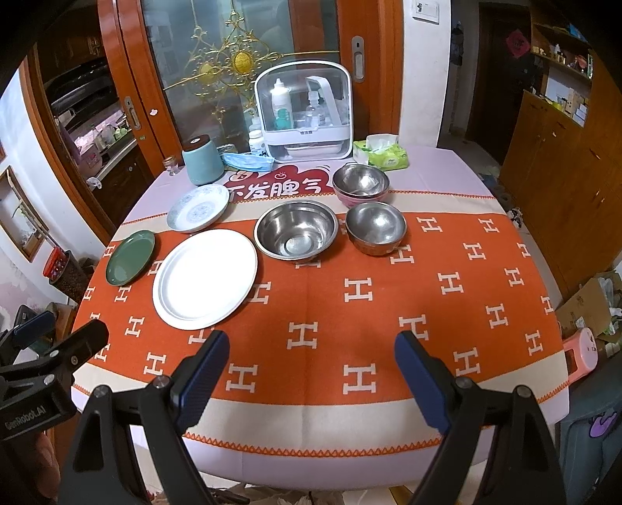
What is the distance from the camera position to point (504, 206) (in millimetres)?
1486

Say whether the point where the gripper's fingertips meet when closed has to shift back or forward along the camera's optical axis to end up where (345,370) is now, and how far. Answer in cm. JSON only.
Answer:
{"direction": "forward", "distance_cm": 18.4}

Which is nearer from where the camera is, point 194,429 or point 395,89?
point 194,429

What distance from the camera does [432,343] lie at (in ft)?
1.05

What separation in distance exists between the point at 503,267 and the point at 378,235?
289 millimetres

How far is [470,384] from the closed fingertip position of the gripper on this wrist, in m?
0.09

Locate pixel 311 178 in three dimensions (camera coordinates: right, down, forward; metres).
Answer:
(-0.002, -0.234, 0.599)

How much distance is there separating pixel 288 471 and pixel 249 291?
29.8 cm

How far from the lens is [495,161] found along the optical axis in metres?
2.07

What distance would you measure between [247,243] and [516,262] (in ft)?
1.92

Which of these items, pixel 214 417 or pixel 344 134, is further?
pixel 344 134

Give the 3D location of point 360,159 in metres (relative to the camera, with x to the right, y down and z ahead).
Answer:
(0.134, -0.297, 0.600)

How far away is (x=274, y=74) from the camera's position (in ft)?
1.55

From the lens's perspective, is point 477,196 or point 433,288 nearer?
point 433,288

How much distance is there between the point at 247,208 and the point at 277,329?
0.32 meters

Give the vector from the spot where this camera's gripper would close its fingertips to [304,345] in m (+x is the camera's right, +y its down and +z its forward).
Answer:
(-0.013, 0.081, 0.211)

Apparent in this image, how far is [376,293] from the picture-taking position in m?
0.38

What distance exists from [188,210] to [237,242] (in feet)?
0.77

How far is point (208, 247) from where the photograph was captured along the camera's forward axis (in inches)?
18.40

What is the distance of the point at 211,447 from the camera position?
247 mm

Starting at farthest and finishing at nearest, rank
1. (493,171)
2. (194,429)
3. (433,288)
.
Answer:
(493,171) → (433,288) → (194,429)

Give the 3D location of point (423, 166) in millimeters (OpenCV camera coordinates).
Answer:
(337, -306, 615)

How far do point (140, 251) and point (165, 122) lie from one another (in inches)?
20.33

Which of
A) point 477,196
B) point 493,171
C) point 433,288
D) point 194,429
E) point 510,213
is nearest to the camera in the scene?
point 194,429

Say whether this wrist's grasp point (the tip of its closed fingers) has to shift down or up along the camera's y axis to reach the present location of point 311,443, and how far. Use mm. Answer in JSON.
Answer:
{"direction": "down", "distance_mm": 197}

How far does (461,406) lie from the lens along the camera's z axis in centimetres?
6.1

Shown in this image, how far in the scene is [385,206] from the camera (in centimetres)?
42.5
